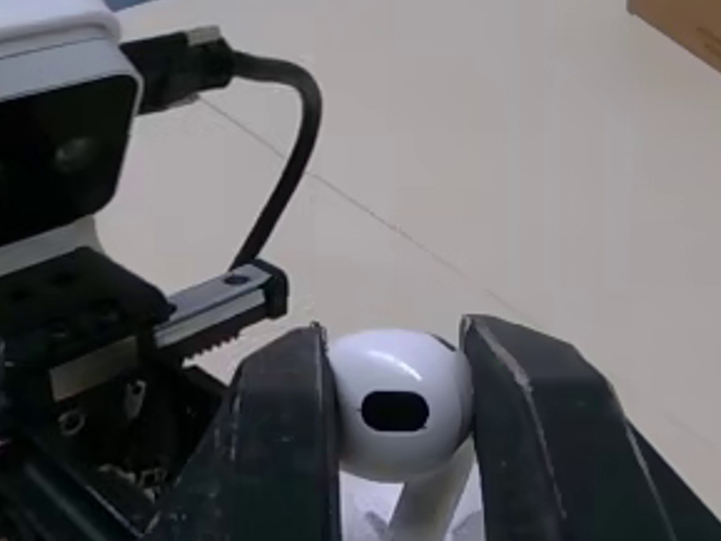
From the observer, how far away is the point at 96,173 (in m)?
0.19

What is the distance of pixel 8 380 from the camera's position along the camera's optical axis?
0.17m

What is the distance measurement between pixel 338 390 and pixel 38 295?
0.11 metres

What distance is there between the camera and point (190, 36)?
20.8 centimetres

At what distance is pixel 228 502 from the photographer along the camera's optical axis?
6.9 centimetres

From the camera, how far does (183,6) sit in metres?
0.72

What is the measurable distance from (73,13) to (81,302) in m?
0.06

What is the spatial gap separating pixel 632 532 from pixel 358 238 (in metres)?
0.40

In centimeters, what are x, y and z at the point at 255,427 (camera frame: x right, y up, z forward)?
(-0.8, -1.2, 7.7)

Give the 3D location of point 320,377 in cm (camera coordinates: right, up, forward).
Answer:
(-0.4, -0.9, 8.4)

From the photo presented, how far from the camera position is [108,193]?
0.20m

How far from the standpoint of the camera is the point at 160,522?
0.07 m

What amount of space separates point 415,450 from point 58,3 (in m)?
0.12

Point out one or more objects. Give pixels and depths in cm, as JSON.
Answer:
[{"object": "earbud", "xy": [395, 402], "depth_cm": 9.5}]

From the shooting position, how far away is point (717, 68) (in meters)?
0.57
